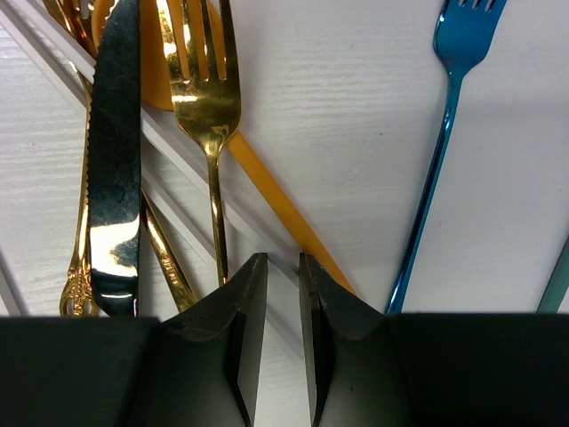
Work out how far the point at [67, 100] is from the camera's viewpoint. 5.0 inches
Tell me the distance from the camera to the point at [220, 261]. 5.7 inches
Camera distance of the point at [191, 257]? 5.9 inches
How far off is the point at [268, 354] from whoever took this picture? 6.7 inches
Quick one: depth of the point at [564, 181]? 6.3 inches
